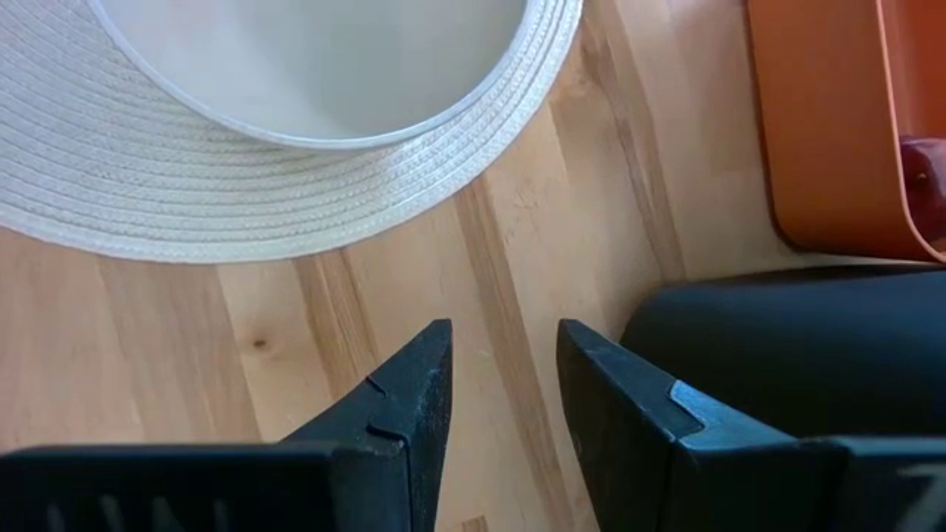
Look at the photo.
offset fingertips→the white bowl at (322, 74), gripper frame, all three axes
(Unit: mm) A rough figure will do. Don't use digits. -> Left: eighty millimetres, up: sixty-one millimetres and forward: one hundred forty-five millimetres.
